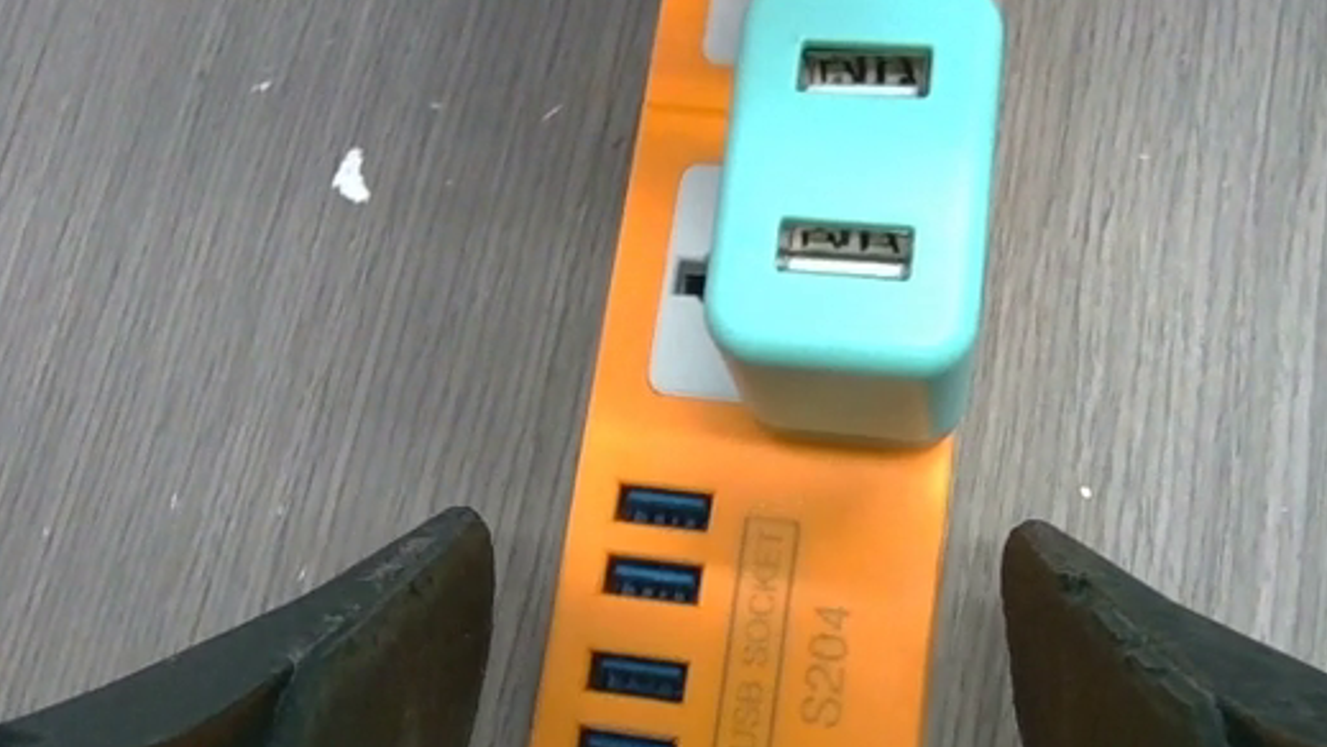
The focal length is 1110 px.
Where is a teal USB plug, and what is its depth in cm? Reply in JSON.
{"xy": [850, 234], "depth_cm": 10.2}
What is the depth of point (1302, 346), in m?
0.171
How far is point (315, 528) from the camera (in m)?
0.181
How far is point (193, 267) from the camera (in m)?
0.195
